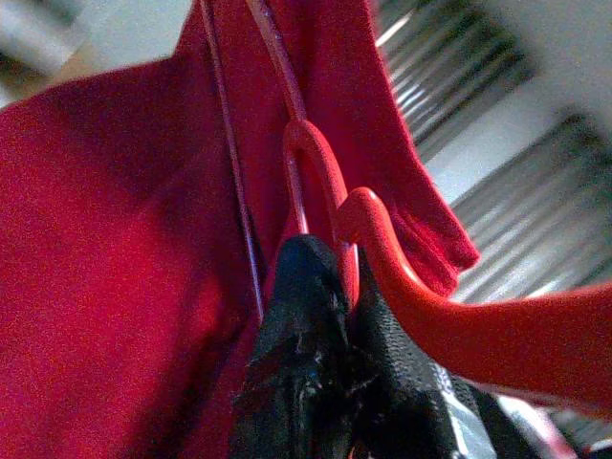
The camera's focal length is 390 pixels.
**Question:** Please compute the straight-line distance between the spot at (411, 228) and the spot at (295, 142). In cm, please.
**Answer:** Around 3.7cm

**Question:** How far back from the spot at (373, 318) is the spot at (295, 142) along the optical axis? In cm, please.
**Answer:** Around 3.7cm

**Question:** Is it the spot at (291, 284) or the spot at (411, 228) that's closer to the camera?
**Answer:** The spot at (291, 284)

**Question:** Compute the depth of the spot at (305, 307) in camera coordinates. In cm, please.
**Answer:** Around 6.6cm

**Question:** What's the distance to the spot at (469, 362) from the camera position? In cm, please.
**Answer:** Around 5.5cm

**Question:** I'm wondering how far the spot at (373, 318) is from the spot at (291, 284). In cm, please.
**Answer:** Around 1.6cm

